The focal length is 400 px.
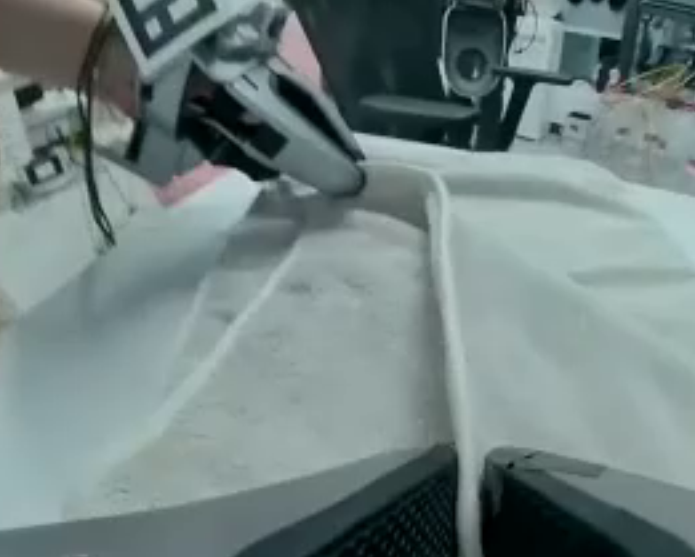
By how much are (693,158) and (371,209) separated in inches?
97.83

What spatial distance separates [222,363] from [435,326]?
0.096 metres

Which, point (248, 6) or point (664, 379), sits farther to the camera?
point (248, 6)

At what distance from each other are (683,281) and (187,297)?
311mm

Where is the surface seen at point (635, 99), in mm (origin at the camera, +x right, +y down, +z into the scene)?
(1713, -1123, 1907)

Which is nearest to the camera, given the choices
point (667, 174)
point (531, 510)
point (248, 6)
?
point (531, 510)

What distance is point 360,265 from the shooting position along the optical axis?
0.717 feet

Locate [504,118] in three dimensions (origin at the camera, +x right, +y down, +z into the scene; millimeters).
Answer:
(463, -497, 1113)

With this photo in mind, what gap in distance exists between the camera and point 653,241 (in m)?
0.232

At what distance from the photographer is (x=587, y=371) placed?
0.162m

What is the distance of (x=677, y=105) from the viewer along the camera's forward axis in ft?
5.756

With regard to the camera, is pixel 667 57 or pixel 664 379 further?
pixel 667 57

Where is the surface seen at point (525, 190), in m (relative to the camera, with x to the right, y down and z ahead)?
(0.142, -0.072, 0.299)

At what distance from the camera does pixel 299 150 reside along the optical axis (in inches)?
9.59

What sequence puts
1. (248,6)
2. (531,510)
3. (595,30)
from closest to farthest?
(531,510) < (248,6) < (595,30)

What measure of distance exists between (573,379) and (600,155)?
106.75 inches

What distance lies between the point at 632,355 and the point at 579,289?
0.173 ft

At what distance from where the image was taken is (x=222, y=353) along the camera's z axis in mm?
185

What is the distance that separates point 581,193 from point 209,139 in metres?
0.284

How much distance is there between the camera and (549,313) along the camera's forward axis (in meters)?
0.192

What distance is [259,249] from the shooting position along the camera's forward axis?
272 mm

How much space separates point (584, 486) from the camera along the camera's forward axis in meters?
0.073
